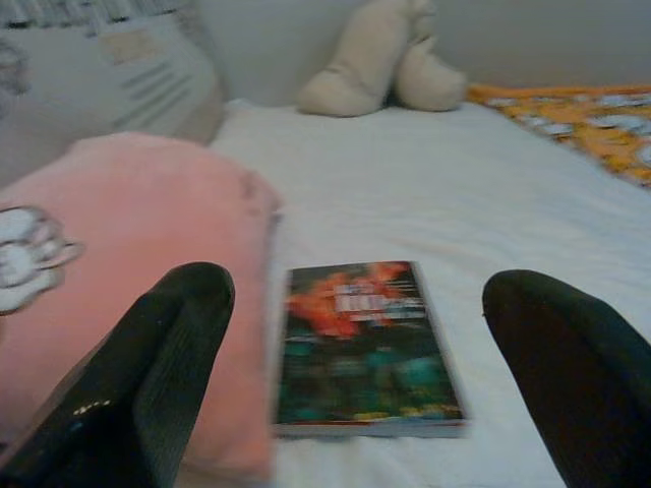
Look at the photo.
**At which pixel can you see the plush pink pillow, and how far away, in cm?**
(122,275), 28.5 centimetres

**For this image, determine the depth of point (134,28). Give it in cm.**
About 69.9 centimetres.

**Would you say point (635,127) is behind point (339,471), depth-wise, from the camera's view? Write 1 for yes and 0 for no.**
1

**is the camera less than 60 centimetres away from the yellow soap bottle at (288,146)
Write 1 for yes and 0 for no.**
I can't find the yellow soap bottle in this picture.

